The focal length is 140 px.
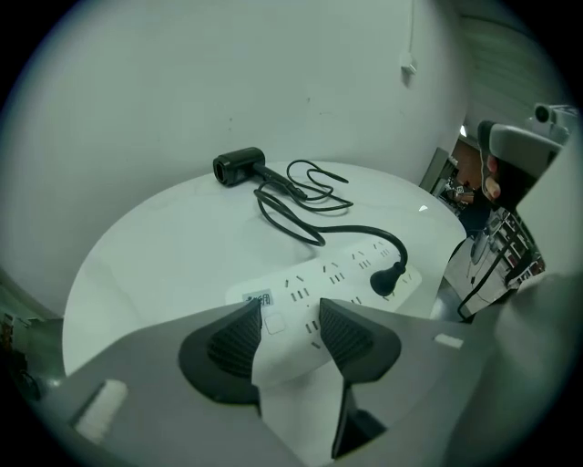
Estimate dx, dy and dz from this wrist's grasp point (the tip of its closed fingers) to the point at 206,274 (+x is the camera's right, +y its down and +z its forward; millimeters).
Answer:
(-108, -3, 34)

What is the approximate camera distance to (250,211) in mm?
235

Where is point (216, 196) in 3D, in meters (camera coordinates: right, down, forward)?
(-0.158, -0.073, 0.265)

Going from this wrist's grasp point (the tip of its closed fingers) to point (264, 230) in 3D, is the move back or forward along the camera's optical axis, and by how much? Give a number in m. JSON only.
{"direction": "forward", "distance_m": 0.093}

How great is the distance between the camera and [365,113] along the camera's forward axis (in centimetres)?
42.2

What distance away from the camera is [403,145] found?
61.7cm

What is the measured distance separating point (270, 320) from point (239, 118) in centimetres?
46.3

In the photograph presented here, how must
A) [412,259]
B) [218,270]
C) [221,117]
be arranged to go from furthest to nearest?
[221,117] → [412,259] → [218,270]

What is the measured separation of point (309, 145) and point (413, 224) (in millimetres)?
417

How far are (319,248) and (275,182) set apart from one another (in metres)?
0.168

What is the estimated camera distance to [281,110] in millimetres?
337

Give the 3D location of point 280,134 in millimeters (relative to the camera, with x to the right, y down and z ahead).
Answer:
(-35, -312, 389)

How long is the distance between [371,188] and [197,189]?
46.8cm

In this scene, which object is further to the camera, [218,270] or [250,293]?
[218,270]

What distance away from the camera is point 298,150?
453 mm

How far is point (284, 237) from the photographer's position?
0.640 feet

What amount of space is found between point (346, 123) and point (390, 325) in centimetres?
62.7

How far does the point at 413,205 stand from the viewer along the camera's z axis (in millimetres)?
312

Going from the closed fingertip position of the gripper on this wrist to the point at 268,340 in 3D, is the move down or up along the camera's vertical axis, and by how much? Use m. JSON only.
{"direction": "down", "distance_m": 0.040}

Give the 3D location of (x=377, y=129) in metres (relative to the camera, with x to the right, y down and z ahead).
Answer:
(0.406, -0.476, 0.495)

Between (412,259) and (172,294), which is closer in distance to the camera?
(172,294)

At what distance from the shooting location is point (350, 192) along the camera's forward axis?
12.57 inches

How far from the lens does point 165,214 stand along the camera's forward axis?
21.6 cm

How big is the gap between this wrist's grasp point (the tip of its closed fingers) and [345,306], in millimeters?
41

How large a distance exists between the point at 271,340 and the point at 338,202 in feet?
0.862

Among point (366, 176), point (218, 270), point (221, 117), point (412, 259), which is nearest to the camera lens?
point (218, 270)

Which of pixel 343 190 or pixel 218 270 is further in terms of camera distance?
pixel 343 190
